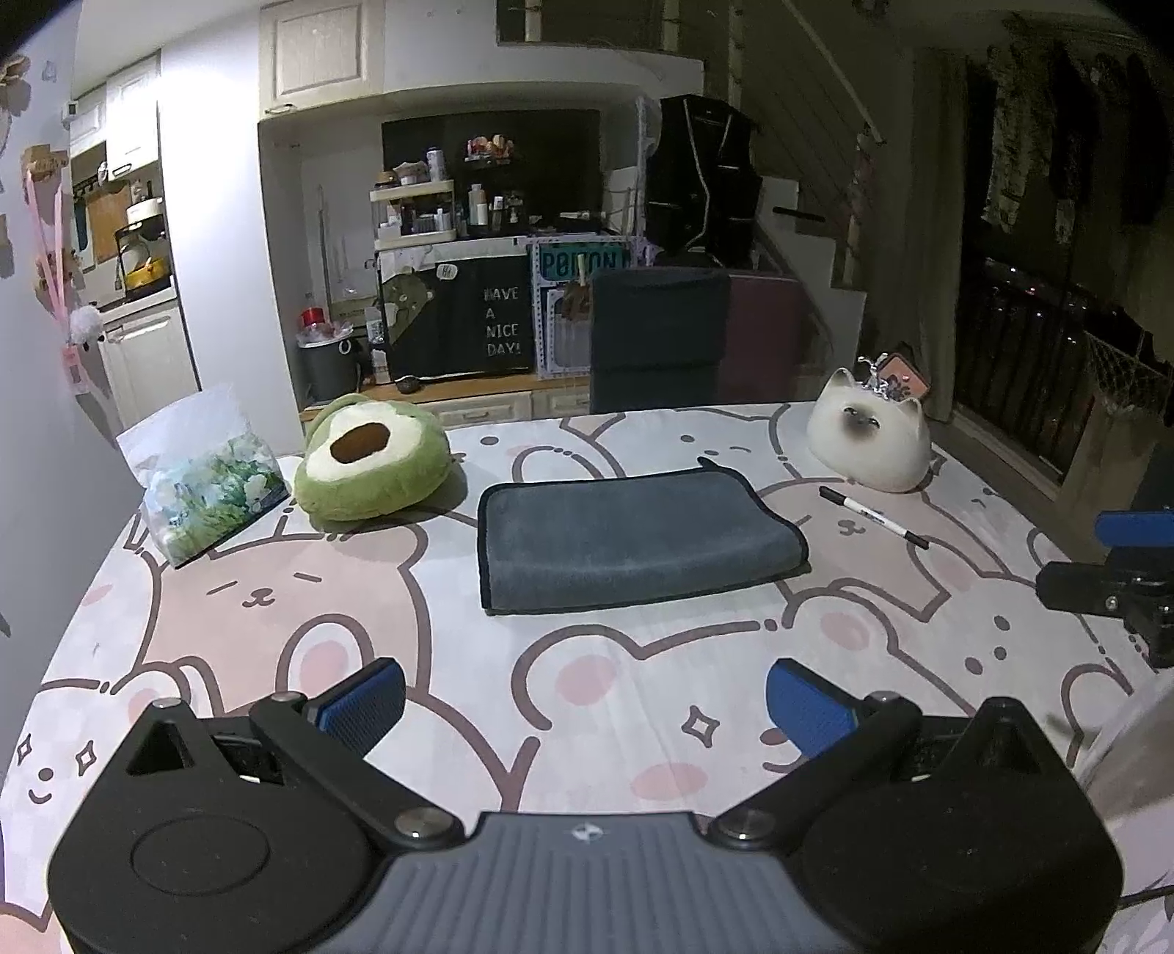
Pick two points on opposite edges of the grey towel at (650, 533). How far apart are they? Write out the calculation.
Actual size ≈ 30.4 cm
Edge pixels: (477, 556), (783, 517)
Size in pixels = sqrt((783 - 477)^2 + (556 - 517)^2) = 308 px
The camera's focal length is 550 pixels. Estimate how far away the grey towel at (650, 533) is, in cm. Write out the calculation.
Distance = focal length * actual size / size in pixels = 550 * 30.4 / 308 = 54.3 cm
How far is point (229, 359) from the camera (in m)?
1.840
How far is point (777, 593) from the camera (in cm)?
48.5
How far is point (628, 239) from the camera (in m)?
1.999
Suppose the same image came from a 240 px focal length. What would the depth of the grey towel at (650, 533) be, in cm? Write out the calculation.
Distance = focal length * actual size / size in pixels = 240 * 30.4 / 308 = 23.7 cm
